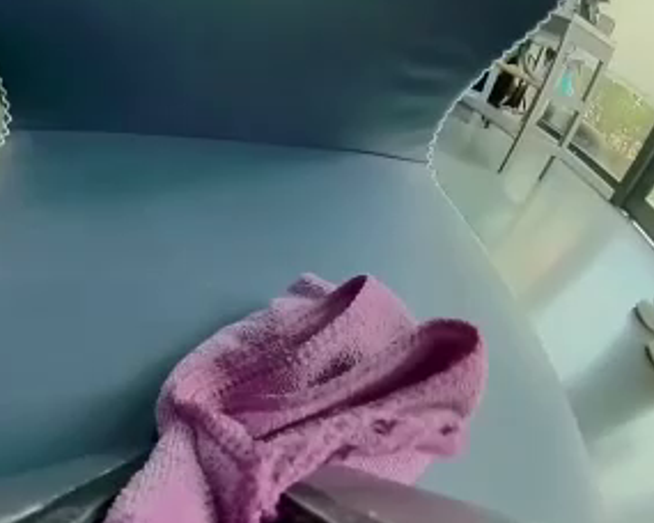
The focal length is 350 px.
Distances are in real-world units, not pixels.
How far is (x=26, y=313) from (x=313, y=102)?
0.248 meters

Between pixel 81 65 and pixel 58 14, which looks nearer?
pixel 58 14

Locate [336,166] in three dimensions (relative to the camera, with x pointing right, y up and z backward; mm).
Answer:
(9, 77, -284)

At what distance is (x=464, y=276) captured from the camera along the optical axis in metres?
0.242

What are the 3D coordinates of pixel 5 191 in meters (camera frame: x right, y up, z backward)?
(-0.207, 0.051, -0.159)

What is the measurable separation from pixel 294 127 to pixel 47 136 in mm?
205

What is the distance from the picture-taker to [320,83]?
256 millimetres

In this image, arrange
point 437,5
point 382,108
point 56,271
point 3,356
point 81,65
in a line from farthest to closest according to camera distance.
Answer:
point 382,108 > point 437,5 > point 81,65 > point 56,271 > point 3,356

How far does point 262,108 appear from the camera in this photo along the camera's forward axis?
0.256 metres

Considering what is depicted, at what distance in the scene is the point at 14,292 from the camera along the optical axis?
0.405 ft

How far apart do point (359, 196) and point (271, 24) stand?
0.138 m

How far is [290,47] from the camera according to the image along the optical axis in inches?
9.03

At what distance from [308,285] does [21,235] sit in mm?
167

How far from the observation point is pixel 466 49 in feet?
0.862

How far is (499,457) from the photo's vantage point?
0.514 feet

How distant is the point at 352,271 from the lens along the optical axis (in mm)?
210

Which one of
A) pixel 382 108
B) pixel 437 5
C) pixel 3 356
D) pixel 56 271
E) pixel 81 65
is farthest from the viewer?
pixel 382 108

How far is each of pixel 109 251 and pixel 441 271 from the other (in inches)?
8.14

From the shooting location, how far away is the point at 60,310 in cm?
12.9

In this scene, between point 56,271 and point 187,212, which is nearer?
point 56,271

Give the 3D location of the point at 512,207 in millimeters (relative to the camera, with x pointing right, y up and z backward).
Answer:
(805, 225, -1513)
